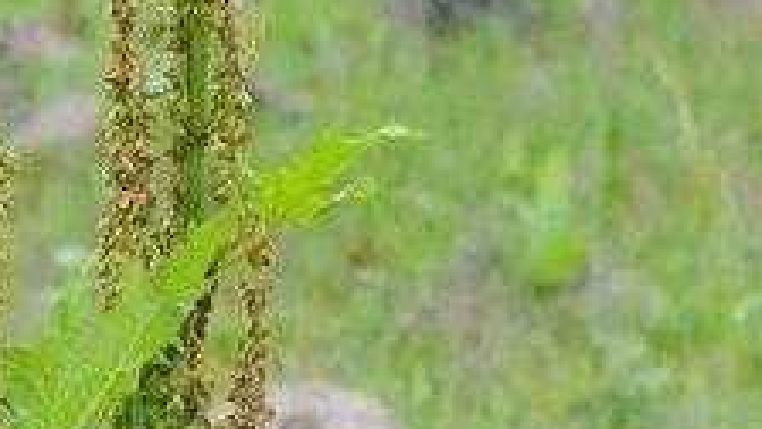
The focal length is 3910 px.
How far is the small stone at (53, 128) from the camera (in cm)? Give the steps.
Endpoints: (10, 134), (97, 115)
True size ~ 22.1 cm
Size in the image = sqrt((97 - 10)**2 + (134 - 115)**2) = 89 px
Depth = focal length * true size / size in the image = 3910 * 22.1 / 89 = 970.9 cm
